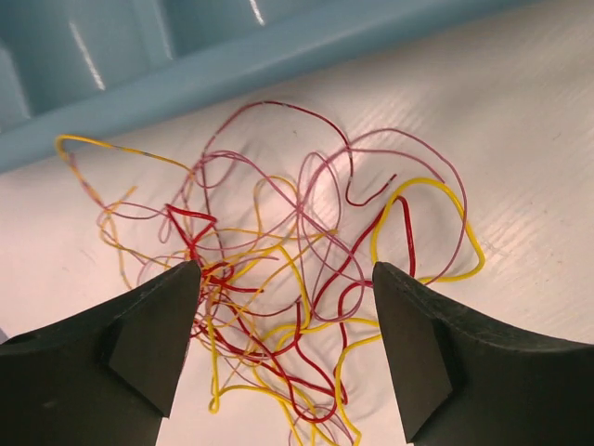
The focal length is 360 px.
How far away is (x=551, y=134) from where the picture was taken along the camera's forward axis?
176 mm

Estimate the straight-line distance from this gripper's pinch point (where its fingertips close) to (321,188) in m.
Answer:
0.089

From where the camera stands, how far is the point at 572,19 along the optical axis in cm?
16.2

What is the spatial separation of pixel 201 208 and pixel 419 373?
20.5 centimetres

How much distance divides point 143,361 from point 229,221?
6.54 inches

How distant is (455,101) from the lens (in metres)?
0.188

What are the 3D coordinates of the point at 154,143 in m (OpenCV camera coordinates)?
(-0.106, -0.062, 0.264)

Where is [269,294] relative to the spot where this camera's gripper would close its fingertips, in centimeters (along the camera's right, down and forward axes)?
(-1.6, 3.1, 11.1)

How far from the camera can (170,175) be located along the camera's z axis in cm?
26.6

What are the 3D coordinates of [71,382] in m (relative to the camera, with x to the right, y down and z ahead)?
(-0.042, 0.029, 0.067)

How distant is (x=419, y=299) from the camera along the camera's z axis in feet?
0.326

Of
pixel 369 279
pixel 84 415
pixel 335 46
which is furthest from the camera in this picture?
pixel 369 279

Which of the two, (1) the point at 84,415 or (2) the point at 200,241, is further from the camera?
(2) the point at 200,241

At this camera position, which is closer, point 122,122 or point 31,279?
point 122,122

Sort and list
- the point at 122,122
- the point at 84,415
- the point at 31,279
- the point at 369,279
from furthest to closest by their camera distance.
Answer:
the point at 31,279 → the point at 369,279 → the point at 122,122 → the point at 84,415

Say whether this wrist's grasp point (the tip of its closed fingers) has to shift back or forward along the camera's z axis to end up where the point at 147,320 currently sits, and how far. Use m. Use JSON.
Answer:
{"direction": "back", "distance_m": 0.050}

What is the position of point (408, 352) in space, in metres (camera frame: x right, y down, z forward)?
(0.031, 0.035, 0.103)

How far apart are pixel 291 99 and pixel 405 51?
2.70 inches

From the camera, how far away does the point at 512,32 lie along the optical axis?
17.1cm

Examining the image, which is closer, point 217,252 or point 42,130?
point 42,130

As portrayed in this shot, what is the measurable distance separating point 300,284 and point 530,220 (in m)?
0.140

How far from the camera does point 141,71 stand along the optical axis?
0.751 feet

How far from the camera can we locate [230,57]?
13.0 centimetres

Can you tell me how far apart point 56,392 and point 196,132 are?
0.692ft

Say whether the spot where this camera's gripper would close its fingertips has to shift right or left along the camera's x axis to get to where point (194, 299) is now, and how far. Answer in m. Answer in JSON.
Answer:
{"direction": "left", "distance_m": 0.036}

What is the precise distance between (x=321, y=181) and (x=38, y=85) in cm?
19.4

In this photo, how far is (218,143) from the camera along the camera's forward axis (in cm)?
24.5
